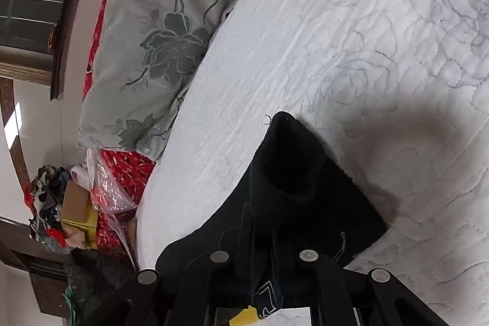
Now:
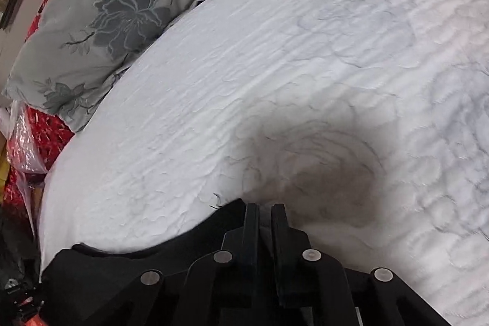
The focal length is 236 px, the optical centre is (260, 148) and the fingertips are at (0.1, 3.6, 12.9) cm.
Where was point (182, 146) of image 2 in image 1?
[251, 117]
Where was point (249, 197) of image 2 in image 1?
[309, 125]
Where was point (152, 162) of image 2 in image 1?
[231, 142]
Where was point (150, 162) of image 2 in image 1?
[229, 143]
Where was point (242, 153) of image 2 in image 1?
[295, 98]
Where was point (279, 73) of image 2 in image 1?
[303, 34]
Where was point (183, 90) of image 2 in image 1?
[240, 79]
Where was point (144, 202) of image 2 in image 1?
[231, 174]
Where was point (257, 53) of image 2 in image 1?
[284, 29]
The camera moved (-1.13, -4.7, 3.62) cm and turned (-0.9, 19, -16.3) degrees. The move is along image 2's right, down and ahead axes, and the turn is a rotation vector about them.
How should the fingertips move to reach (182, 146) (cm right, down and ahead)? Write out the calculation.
Match in image 1: (251, 117)
Lens distortion: small
Without the rotation = (251, 117) rotated by (0.9, -19, 16.3) degrees = (180, 98)
Parallax in y = 98 - 146 = -48 px
Pixels from centre = 98 - 148 = -50 px
Depth = (focal length * move down - pixels from centre * move ahead) / parallax = (236 * (-4.7) - (-50) * 3.62) / (-48) = (-1109.2 - (-181)) / (-48) = -928.2 / (-48) = 19.3 cm
Right of the camera ≈ -6.6 cm
Down from the camera ≈ -0.2 cm
From the fingertips = (right, down, depth) - fingertips = (-6.6, -0.2, 19.3) - (0.1, 3.6, 12.9) = (-6.7, -3.8, 6.4) cm
Would the fingertips close on that exact spot? no
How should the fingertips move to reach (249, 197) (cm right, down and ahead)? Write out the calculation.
Match in image 1: (309, 125)
Lens distortion: small
Without the rotation = (309, 125) rotated by (0.9, -19, 16.3) degrees = (236, 125)
Parallax in y = 125 - 197 = -72 px
Pixels from centre = 125 - 148 = -23 px
Depth = (focal length * move down - pixels from centre * move ahead) / parallax = (236 * (-4.7) - (-23) * 3.62) / (-72) = (-1109.2 - (-83.26)) / (-72) = -1025.94 / (-72) = 14.2 cm
Right of the camera = (x - centre x) * depth / focal length = (249 - 260) * 14.2 / 236 = -0.7 cm
Down from the camera = (y - centre y) * depth / focal length = (197 - 148) * 14.2 / 236 = 2.9 cm
From the fingertips = (right, down, depth) - fingertips = (-0.7, 2.9, 14.2) - (0.1, 3.6, 12.9) = (-0.8, -0.7, 1.3) cm
Would the fingertips close on that exact spot? maybe
